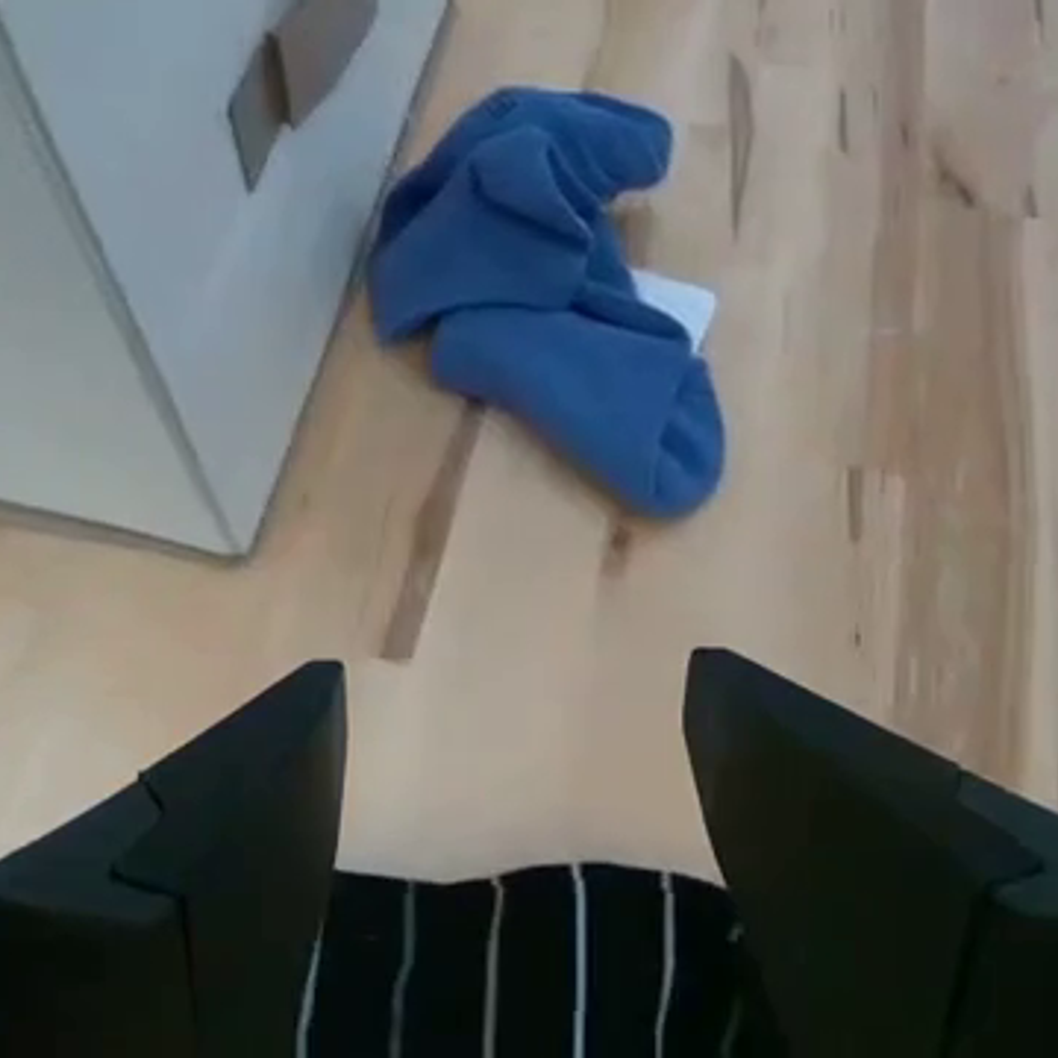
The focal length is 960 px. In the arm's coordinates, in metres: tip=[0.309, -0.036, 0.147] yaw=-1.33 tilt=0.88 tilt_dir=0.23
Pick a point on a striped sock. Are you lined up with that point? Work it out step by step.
Striped sock: pixel (518, 941)
Where the gripper would land if lowered vertically: (472, 916)
Error right in the picture ≈ 0.012 m
Error up in the picture ≈ -0.006 m
Picture right, in the arm's axes = (cos(yaw), sin(yaw)) = (cos(-1.33), sin(-1.33)) = (0.238, -0.971)
Picture up, in the arm's axes = (-sin(yaw), cos(yaw)) = (0.971, 0.238)
Move = error right × picture right + error up × picture up = 0.012 × (0.238, -0.971) + (-0.006) × (0.971, 0.238) = (-0.003, -0.013) m
Goal = tip + move = (0.309, -0.036) + (-0.003, -0.013) = (0.306, -0.049) m
Distance to move = √((-0.003)² + (-0.013)²) = 0.013 m
Lined up (within 0.02 m)? 0.013 < 0.02, so yes
